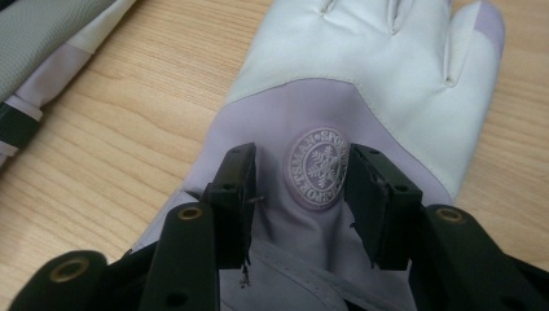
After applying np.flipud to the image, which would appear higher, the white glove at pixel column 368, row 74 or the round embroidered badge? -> the round embroidered badge
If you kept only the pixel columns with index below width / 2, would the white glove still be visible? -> no
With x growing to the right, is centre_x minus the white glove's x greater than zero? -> no
